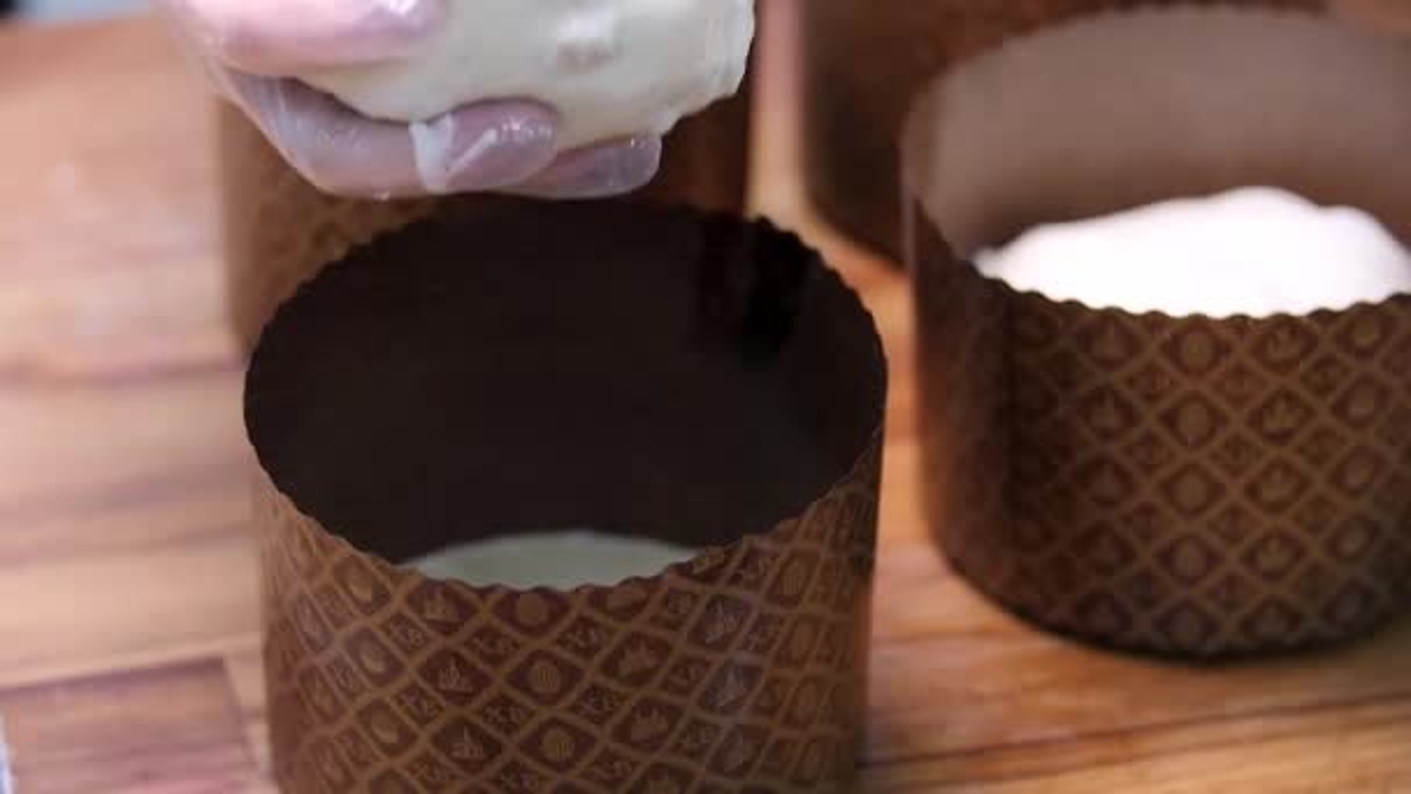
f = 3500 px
Q: Let me know the length of the brown paper baking mold seen at (335, 226).
A: 131 mm
B: 83 mm
C: 207 mm
A: A: 131 mm
Q: I want to know how far the pale yellow dough seen at (553, 560) is from the brown paper baking mold seen at (335, 226).
A: 100 mm
B: 57 mm
A: A: 100 mm
Q: From where this photo was taken, how far away is the brown paper baking mold seen at (335, 226)?
A: 863 mm
B: 411 mm
A: A: 863 mm
